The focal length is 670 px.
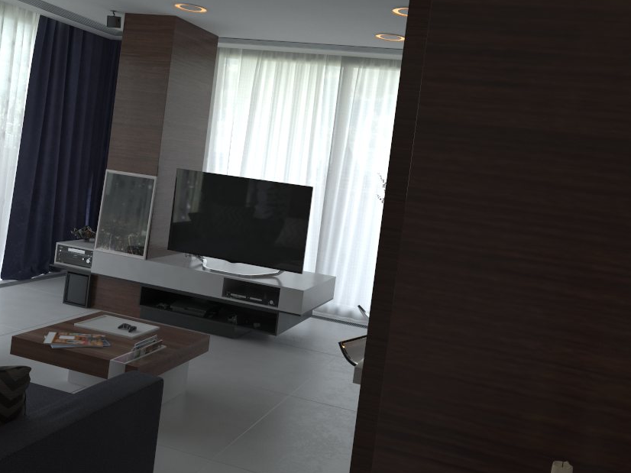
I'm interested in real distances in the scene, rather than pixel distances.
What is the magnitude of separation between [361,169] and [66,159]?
3061 mm

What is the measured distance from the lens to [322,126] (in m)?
6.69

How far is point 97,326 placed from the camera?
4.10 m

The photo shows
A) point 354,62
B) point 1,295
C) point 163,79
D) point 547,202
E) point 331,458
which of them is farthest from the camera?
point 354,62

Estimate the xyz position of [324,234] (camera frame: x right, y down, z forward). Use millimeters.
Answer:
(87, -19, 6749)

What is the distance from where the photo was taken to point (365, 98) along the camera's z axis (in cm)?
651

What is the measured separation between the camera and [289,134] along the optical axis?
6771mm

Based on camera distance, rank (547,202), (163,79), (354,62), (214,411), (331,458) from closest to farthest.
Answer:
(547,202) < (331,458) < (214,411) < (163,79) < (354,62)

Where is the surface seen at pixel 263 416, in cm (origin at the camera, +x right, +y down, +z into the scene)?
(-30, 103, 398)

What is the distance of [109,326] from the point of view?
4135 mm

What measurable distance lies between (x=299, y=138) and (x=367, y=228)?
1158mm

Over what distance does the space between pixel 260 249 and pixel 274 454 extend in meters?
2.25

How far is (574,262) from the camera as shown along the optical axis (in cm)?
67

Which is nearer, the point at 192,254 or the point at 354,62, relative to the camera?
the point at 192,254

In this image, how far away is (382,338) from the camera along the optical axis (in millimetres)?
2482

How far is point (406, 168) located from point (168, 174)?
3.74 meters

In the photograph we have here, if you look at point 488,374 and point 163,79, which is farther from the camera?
point 163,79

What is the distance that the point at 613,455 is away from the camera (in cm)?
67

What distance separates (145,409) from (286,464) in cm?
91

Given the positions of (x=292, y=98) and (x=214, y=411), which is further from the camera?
(x=292, y=98)

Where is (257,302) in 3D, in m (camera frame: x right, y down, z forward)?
(-0.45, 0.51, 5.34)

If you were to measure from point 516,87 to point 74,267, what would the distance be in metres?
5.74

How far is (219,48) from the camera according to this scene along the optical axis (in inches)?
276
